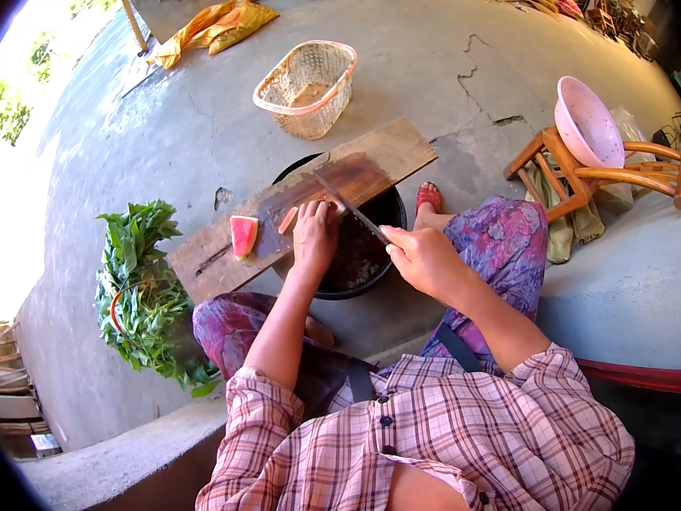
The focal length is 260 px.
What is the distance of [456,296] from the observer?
0.29 metres

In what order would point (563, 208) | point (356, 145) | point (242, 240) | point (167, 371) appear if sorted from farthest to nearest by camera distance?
point (563, 208), point (167, 371), point (356, 145), point (242, 240)

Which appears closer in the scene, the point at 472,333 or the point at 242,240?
the point at 472,333

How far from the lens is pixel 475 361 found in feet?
1.25

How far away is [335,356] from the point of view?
19.27 inches

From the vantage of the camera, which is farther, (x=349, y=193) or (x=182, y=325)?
(x=182, y=325)

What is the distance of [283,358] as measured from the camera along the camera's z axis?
360 millimetres

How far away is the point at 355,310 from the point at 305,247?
47.8 cm

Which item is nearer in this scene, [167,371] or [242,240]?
[242,240]

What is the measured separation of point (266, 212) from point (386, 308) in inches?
19.96

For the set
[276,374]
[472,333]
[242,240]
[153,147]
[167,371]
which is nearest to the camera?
[276,374]

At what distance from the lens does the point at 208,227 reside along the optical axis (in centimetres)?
51.5

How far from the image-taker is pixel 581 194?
0.54 metres

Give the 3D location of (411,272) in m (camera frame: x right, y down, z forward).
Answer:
(0.087, 0.021, 0.316)

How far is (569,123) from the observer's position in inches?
18.07

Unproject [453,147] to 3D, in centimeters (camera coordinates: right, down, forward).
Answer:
(44.9, -42.9, 91.3)

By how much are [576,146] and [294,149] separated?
3.351 feet

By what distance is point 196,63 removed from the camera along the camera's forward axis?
122.3 centimetres

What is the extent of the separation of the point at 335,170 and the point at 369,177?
0.07 m

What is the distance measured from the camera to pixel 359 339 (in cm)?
85.4

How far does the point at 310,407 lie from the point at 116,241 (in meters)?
0.72

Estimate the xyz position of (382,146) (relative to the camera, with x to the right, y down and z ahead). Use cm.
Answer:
(8.7, -22.9, 51.5)

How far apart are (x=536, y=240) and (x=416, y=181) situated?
0.61m
